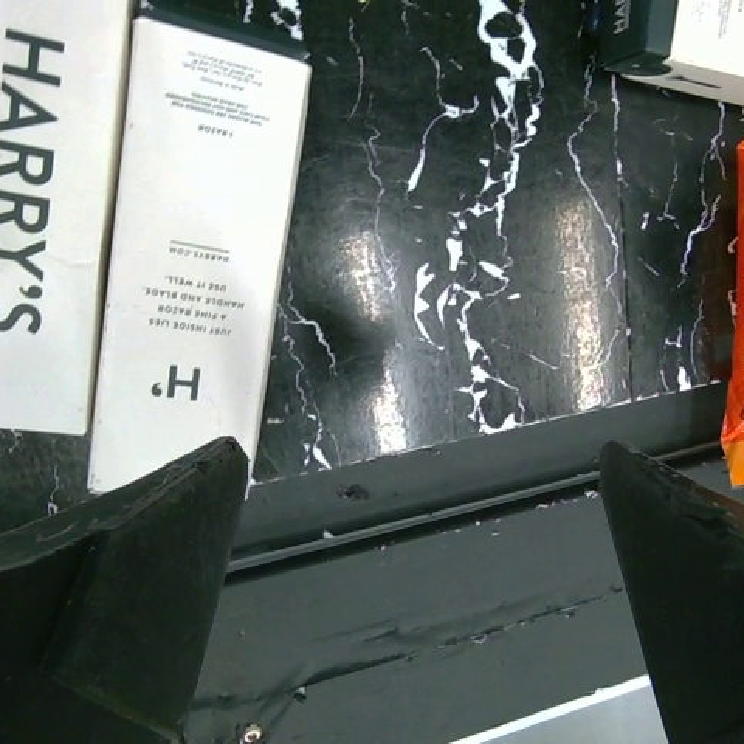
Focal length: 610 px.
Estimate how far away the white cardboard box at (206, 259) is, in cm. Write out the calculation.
Real size ≈ 5.6 cm
Edge pixels: (114, 251), (280, 267)
Apparent size = √((280 − 114)² + (267 − 251)²) = 167 px
Depth = focal length × real size ÷ apparent size = 610 × 5.6 ÷ 167 = 20.5 cm
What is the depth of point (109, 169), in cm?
20.0
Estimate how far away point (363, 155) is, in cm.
25.5
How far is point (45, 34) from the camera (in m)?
0.19
